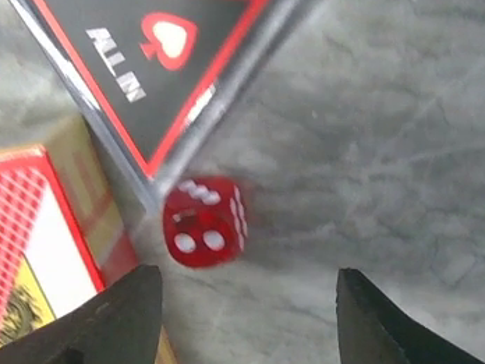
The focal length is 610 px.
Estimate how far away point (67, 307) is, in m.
0.155
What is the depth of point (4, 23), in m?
0.141
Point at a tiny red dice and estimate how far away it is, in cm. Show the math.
Pixel: (206, 229)
Edge pixels: (201, 176), (208, 266)
Apparent span = √((208 − 201)² + (266 − 176)²) = 90 px
Physical span ≈ 2.3 cm
Depth = focal length × physical span / apparent span = 610 × 2.3 / 90 = 15.6 cm
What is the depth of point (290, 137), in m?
0.148
